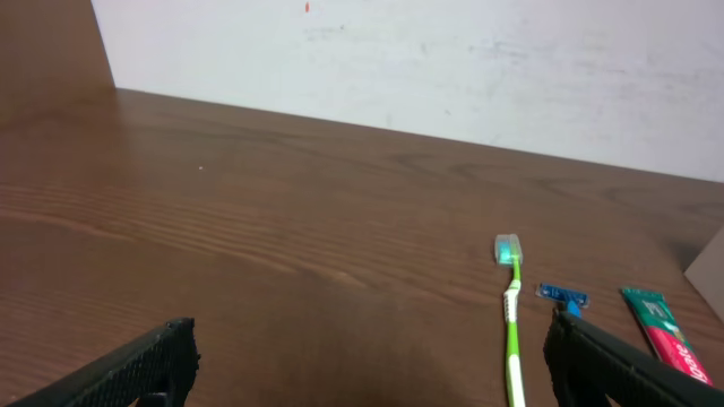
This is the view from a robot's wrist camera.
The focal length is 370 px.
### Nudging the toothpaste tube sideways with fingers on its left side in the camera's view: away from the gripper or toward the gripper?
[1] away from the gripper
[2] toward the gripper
1

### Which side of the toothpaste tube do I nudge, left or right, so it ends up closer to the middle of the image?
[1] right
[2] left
1

